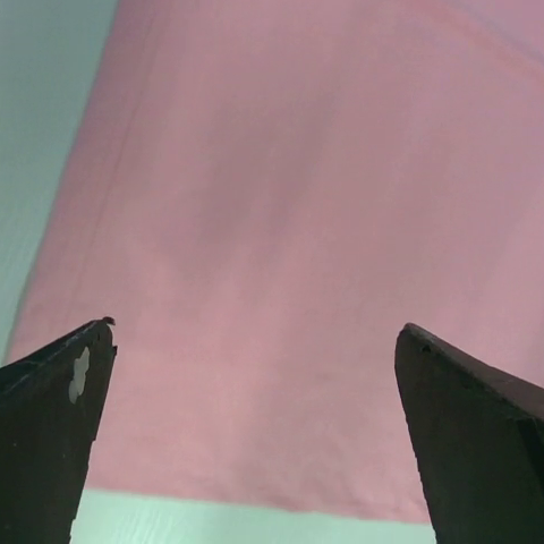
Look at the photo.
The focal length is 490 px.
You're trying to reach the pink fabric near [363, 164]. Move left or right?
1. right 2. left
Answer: 1
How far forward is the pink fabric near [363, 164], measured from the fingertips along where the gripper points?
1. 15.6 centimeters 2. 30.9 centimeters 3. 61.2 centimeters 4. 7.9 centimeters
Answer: 1
